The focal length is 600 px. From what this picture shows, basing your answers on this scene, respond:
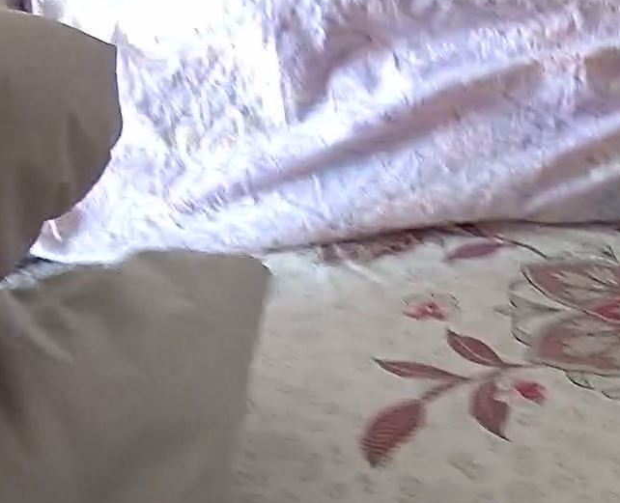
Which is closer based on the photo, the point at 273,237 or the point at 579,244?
the point at 579,244

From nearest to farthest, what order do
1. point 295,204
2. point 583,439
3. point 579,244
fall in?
point 583,439, point 579,244, point 295,204

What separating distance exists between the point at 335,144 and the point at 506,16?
0.423 feet

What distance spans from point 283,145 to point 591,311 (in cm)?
20.2

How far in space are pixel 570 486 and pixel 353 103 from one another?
0.806 feet

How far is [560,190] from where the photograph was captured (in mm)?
326

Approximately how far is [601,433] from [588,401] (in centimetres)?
1.9

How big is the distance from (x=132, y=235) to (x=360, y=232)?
6.15 inches

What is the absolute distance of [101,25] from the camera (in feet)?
1.286

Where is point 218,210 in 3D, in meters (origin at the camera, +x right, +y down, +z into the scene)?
(-0.058, -0.027, 0.378)

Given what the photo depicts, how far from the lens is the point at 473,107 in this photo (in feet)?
1.087

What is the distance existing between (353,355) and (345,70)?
6.98 inches

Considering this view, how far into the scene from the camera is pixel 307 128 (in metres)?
0.359

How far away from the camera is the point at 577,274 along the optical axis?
30.3cm

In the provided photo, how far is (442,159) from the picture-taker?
0.341m

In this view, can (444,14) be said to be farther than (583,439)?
Yes

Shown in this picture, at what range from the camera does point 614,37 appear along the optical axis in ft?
1.037

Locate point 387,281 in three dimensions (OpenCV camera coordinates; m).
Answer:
(0.042, 0.016, 0.317)

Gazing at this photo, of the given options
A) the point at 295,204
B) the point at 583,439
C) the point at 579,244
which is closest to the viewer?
the point at 583,439

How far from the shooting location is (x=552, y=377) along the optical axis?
0.235m

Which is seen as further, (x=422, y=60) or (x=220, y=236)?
(x=220, y=236)

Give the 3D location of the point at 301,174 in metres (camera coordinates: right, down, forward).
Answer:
(-0.006, -0.048, 0.363)

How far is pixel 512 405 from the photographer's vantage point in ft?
0.738
